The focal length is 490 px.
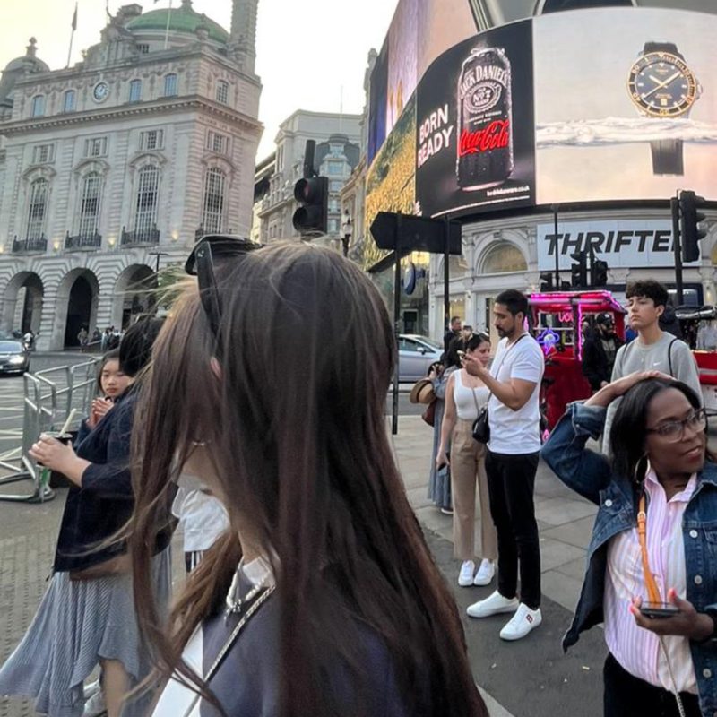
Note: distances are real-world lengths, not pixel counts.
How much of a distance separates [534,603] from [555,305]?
7920mm

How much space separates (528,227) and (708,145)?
9.68m

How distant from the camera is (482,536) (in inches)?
146

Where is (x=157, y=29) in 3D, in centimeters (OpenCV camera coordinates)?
(-2103, -3443, 5172)

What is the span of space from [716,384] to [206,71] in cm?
4607

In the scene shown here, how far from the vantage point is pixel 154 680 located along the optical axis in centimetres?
76

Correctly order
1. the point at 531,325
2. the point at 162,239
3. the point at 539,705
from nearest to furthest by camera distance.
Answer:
the point at 539,705, the point at 531,325, the point at 162,239

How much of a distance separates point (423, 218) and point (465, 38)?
27263mm

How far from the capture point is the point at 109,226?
136ft

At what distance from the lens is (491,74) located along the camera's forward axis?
1086 inches

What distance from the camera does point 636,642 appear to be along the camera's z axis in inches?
62.4

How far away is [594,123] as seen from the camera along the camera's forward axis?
26.1 metres

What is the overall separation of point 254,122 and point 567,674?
4878 cm

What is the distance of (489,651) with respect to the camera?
284 centimetres

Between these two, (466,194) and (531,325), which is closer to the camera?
(531,325)

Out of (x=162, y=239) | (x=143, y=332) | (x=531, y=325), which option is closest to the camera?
(x=143, y=332)

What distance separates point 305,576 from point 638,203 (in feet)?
98.5

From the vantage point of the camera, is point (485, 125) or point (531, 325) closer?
point (531, 325)

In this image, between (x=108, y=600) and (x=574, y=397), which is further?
(x=574, y=397)

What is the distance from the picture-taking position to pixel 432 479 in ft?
17.9

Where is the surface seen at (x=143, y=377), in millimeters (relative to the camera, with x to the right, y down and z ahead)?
(-390, 35, 899)

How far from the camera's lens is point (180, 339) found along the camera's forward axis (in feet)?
2.35

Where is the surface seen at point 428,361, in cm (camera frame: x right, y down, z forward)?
(232, 10, 1630)
